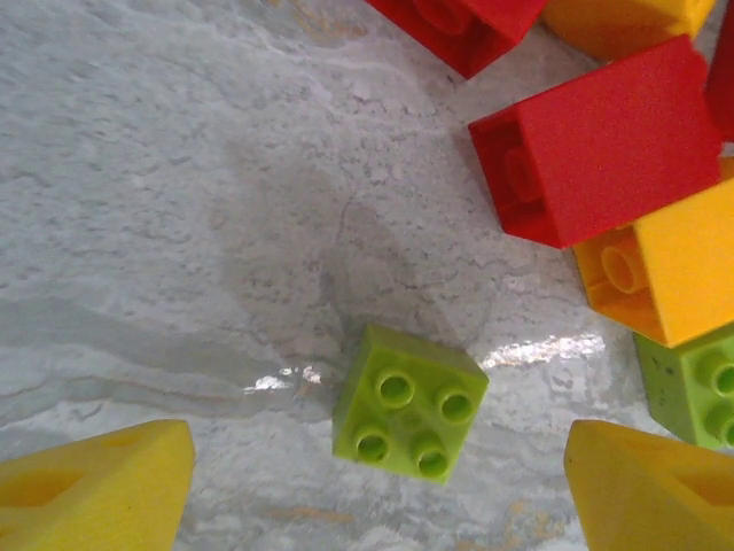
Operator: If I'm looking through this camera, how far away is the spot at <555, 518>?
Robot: 5.7 inches.
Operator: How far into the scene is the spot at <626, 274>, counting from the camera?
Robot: 4.4 inches.
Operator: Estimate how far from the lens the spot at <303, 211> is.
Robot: 4.7 inches.
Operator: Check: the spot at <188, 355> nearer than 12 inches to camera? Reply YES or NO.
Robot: YES.
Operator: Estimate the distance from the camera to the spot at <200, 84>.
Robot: 4.3 inches.
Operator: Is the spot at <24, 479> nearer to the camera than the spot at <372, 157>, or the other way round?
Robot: The spot at <24, 479>.
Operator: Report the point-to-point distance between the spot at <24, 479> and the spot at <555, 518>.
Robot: 5.7 inches.
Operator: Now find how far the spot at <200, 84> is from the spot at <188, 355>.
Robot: 2.8 inches.
